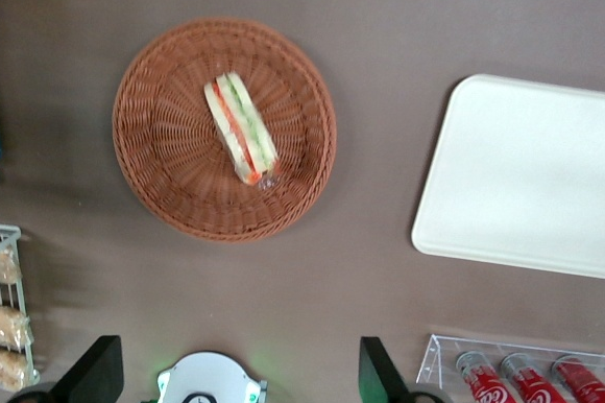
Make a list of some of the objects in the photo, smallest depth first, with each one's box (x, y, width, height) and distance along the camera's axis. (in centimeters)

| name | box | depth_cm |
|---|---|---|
| wrapped sandwich | [204, 72, 75, 113] | 49.2 |
| brown wicker basket | [113, 18, 223, 224] | 58.1 |
| white tray | [412, 75, 193, 203] | 58.3 |

